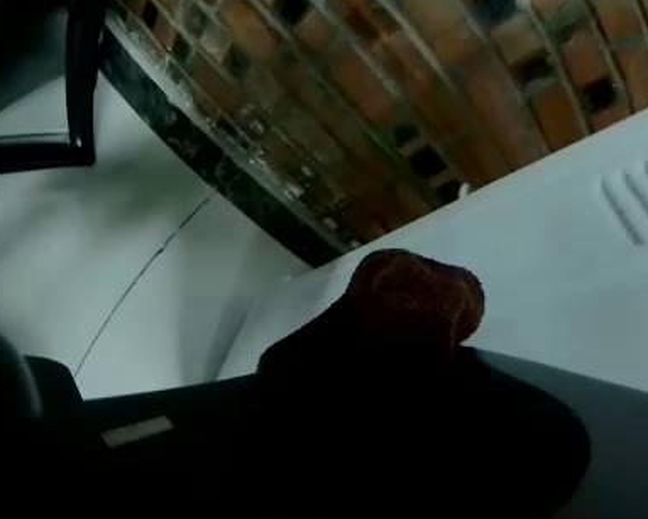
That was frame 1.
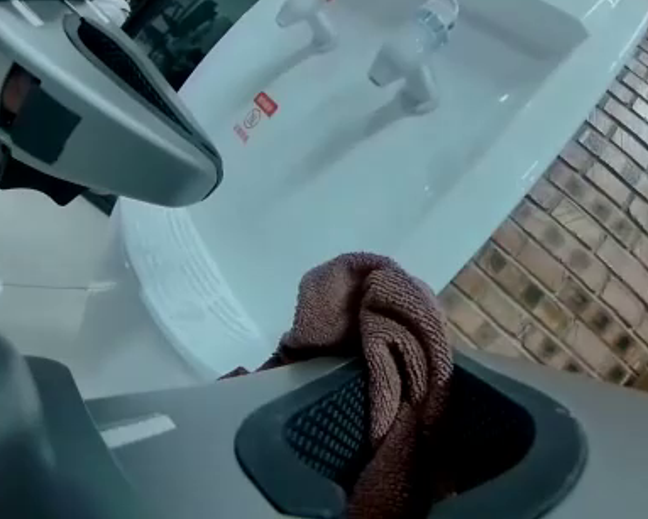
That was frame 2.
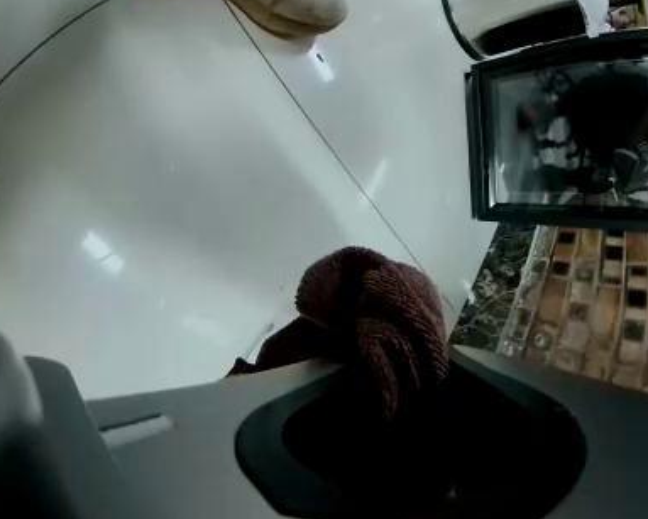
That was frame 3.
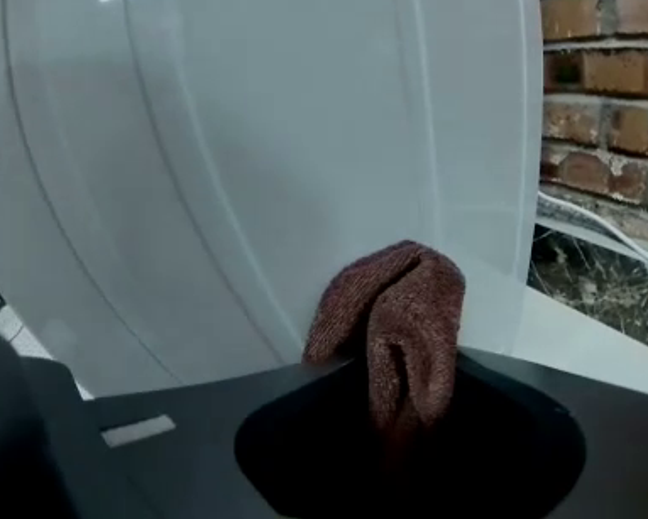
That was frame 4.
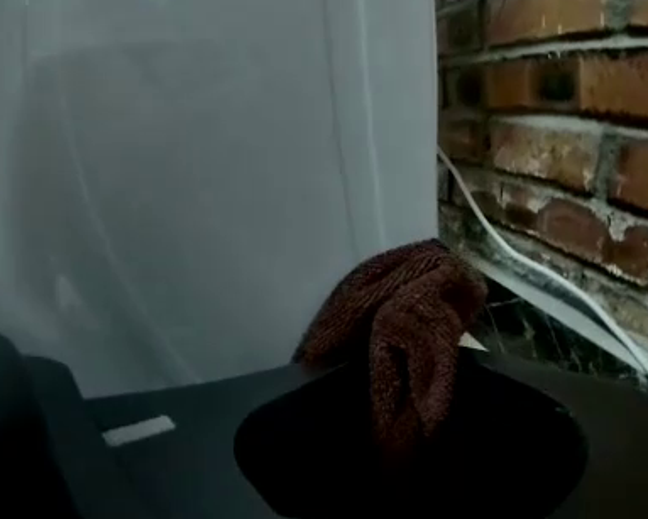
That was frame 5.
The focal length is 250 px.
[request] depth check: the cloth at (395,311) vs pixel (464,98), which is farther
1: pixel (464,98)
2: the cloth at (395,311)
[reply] 1
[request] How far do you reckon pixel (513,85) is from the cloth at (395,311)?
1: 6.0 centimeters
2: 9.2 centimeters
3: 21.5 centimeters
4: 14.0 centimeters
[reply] 3
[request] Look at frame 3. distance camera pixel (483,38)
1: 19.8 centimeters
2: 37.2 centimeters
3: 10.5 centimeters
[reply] 2
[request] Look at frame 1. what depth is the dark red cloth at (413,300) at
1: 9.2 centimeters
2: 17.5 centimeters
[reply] 1
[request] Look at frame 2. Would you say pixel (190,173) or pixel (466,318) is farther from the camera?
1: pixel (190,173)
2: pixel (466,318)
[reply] 2
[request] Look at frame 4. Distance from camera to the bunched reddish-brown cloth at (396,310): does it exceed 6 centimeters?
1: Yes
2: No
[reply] 1
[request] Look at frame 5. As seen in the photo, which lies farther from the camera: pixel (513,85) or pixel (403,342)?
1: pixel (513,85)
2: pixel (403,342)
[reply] 1
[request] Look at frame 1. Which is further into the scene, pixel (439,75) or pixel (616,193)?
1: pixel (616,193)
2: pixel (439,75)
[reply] 2
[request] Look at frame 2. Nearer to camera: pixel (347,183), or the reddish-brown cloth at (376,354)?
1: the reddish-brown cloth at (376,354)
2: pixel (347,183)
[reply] 1
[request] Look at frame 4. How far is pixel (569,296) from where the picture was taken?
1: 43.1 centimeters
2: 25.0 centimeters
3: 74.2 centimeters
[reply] 2
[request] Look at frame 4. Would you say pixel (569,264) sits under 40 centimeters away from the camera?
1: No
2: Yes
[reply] 2
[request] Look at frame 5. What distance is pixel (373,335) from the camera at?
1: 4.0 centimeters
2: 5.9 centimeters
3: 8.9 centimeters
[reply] 3
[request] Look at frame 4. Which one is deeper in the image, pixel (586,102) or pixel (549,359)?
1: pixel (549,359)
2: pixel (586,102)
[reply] 1
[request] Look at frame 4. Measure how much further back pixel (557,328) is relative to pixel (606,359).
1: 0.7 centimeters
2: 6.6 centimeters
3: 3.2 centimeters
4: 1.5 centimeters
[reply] 2
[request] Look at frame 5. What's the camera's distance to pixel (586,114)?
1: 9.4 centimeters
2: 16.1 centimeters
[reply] 1
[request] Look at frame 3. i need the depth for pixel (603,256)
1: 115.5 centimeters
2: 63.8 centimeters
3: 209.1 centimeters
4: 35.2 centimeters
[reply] 4
